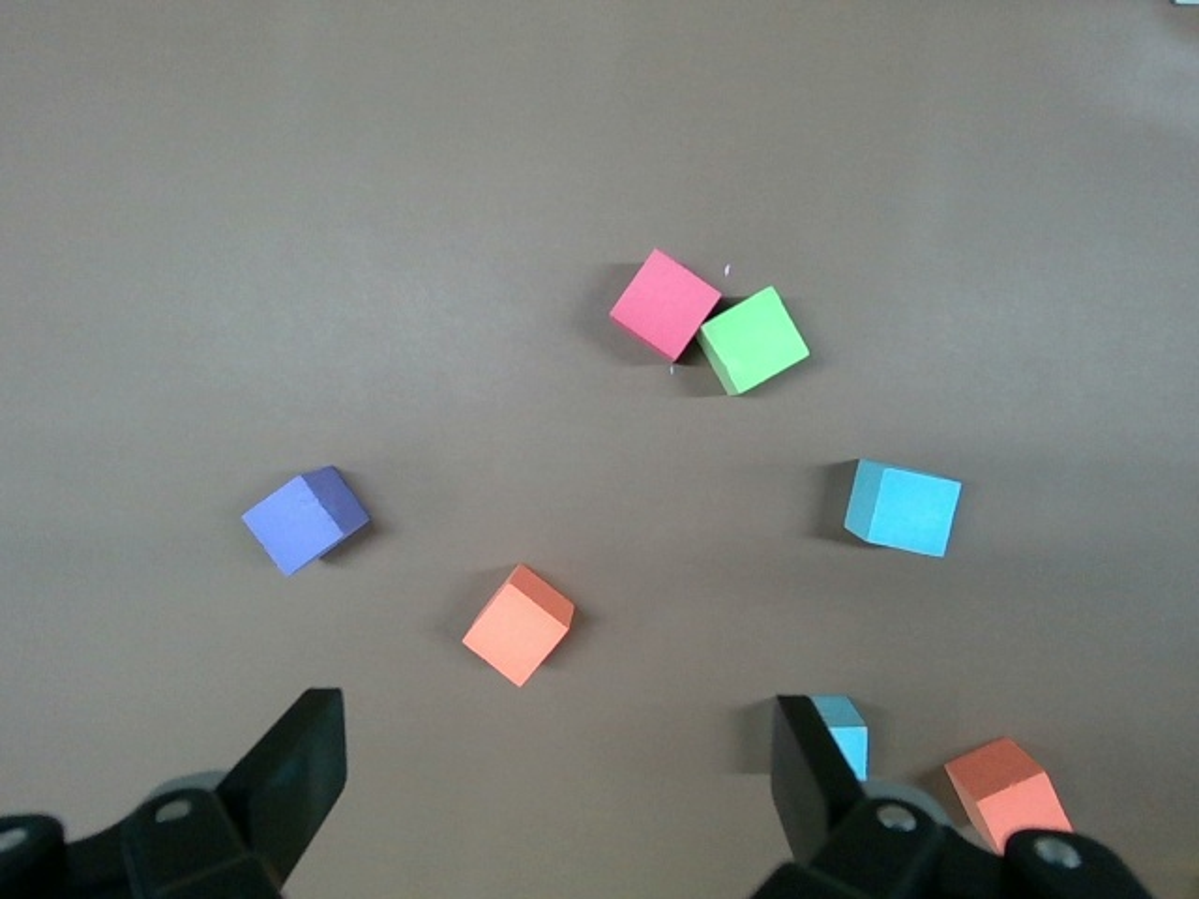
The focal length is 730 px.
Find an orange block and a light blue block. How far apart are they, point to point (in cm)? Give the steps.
Orange block: pixel (521, 622), depth ≈ 56.5 cm
Light blue block: pixel (902, 506), depth ≈ 55.0 cm
Offset across the image ≈ 30.4 cm
Depth offset = 56.5 − 55.0 = 1.5 cm
Total distance = √(offset across the image² + depth offset²) = √(30.4² + 1.5²) = 30.4 cm
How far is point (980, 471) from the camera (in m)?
0.60
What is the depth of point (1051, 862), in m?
0.09
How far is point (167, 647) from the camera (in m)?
0.64
